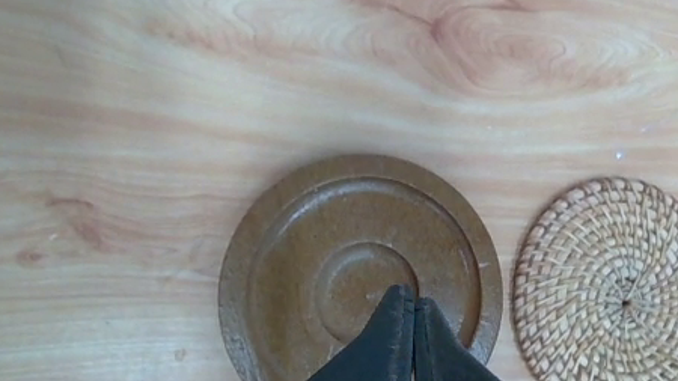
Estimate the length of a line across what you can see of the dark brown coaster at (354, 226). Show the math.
Actual size ≈ 10.7 cm
Edge pixels: (219, 289), (493, 246)
Size in the image = √((493 - 219)² + (289 - 246)²) = 277 px
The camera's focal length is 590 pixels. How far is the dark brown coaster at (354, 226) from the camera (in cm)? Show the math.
Depth = focal length × actual size / size in the image = 590 × 10.7 / 277 = 22.8 cm
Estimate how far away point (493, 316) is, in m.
0.24
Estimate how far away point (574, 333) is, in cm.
25.2
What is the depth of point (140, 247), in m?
0.21
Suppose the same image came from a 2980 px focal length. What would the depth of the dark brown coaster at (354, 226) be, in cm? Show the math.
Depth = focal length × actual size / size in the image = 2980 × 10.7 / 277 = 115.1 cm
